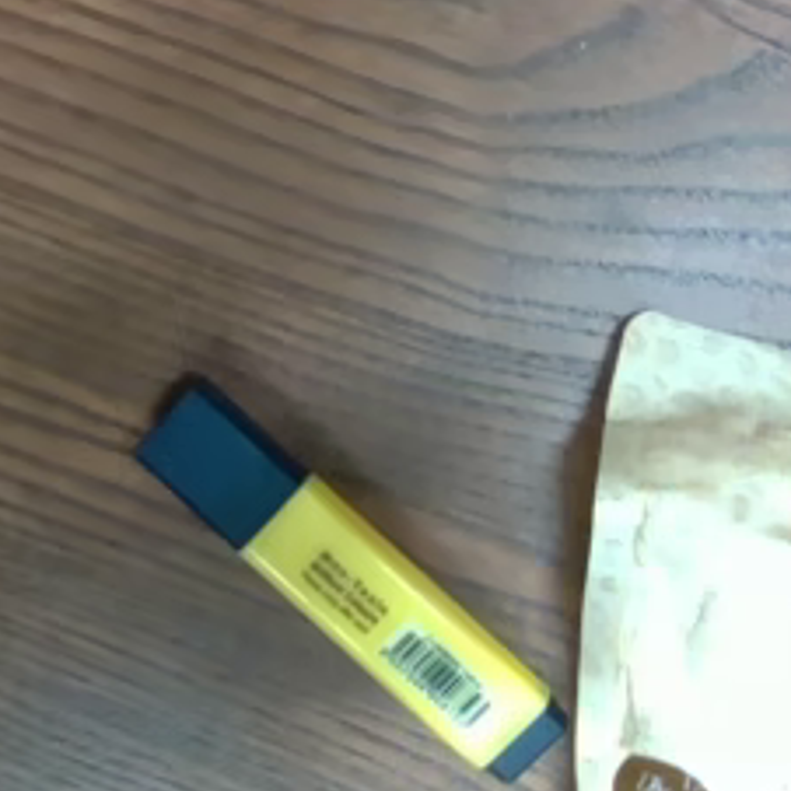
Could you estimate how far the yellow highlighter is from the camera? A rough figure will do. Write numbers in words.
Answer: ten inches
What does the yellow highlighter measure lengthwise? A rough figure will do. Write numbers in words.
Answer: five inches
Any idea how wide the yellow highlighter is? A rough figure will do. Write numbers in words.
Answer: one inch
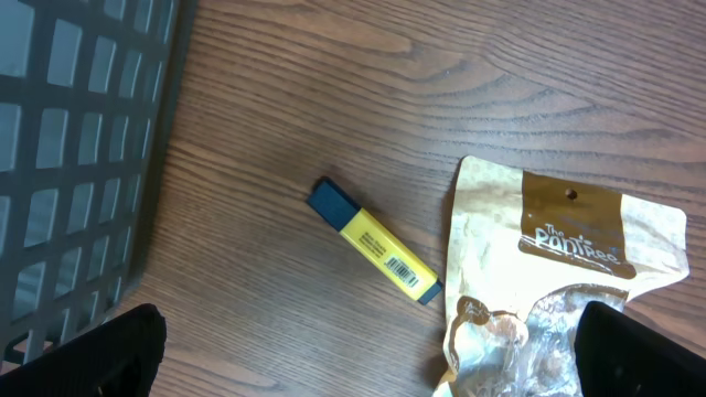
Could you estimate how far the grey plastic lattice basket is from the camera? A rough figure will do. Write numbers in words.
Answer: six inches
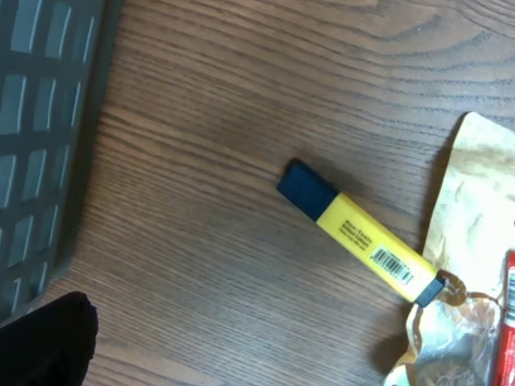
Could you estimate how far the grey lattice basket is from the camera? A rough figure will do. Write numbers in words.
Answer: six inches
